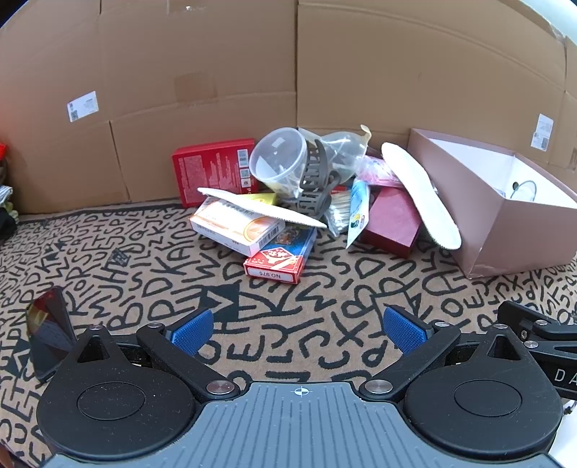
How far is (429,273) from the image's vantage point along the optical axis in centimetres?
30.2

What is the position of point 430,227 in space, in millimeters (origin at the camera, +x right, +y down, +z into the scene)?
(158, -20, 293)

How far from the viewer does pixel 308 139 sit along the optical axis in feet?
1.220

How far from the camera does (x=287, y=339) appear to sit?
9.18 inches

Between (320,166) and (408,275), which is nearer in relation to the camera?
(408,275)

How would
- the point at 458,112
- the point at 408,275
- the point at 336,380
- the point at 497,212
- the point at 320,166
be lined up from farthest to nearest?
the point at 458,112, the point at 320,166, the point at 408,275, the point at 497,212, the point at 336,380

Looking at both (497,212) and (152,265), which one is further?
(152,265)

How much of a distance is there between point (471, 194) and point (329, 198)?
196 mm

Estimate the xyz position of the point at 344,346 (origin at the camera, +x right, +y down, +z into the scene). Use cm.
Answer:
(4.1, 9.0, 22.4)

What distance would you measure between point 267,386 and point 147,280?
0.294 m

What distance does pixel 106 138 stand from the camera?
1.234 feet

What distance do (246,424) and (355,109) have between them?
1.498 ft

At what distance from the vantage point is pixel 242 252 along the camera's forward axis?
30.5cm

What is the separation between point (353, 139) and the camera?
389mm

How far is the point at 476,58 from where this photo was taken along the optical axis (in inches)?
12.84

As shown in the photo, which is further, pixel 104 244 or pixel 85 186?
pixel 85 186

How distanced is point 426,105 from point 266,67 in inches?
11.13

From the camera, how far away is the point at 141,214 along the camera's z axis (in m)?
0.433

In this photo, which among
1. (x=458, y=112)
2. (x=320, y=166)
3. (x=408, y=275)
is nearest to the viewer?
(x=408, y=275)

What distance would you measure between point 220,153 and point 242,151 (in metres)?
0.036

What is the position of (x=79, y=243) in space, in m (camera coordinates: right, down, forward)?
(-0.380, -0.002, 0.355)

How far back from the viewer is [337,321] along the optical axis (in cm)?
24.8

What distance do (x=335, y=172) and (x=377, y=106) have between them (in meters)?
0.155
